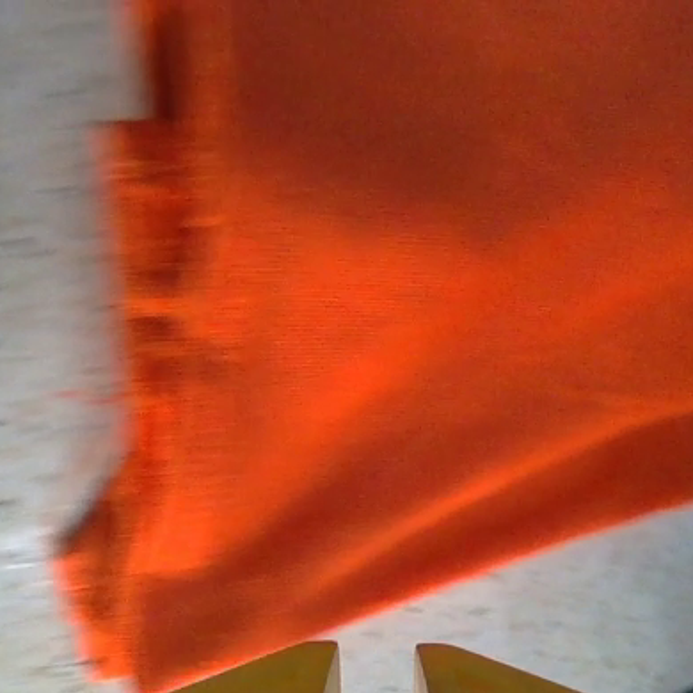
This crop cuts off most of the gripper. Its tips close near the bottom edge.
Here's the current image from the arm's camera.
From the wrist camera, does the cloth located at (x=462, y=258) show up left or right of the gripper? right
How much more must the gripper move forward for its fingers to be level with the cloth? 11 cm
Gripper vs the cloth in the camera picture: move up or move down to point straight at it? up
